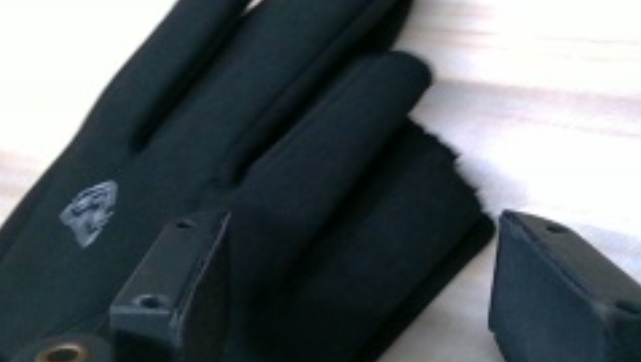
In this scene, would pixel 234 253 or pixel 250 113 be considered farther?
pixel 250 113

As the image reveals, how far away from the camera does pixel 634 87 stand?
0.128 metres

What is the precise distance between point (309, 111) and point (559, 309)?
0.068 metres

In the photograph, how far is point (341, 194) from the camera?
0.114 meters

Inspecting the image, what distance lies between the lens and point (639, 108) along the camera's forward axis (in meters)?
0.126

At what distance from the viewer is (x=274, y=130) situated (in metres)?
0.132

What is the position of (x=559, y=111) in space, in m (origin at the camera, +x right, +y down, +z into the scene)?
(0.053, -0.015, 0.132)

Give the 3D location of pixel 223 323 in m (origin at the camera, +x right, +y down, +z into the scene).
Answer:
(-0.016, 0.024, 0.095)

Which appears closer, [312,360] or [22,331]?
[312,360]

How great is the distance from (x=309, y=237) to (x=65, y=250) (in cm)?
7.3

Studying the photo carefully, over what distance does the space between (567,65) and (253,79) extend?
74 millimetres

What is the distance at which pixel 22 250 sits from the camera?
15.7 cm

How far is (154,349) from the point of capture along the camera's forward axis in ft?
0.222

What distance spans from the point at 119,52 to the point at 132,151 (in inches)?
2.38

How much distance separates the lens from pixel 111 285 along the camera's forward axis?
130mm

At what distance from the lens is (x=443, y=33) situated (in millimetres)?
152

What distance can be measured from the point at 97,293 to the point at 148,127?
47 mm

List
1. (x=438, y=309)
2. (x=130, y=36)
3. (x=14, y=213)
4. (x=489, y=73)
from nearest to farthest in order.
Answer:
(x=438, y=309) < (x=489, y=73) < (x=14, y=213) < (x=130, y=36)

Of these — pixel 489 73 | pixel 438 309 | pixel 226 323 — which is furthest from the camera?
pixel 489 73

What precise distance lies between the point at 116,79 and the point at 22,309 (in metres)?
0.066

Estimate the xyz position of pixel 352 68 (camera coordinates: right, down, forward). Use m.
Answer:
(0.007, -0.025, 0.133)

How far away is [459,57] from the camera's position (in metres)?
0.147

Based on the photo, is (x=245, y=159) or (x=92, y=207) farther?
(x=92, y=207)
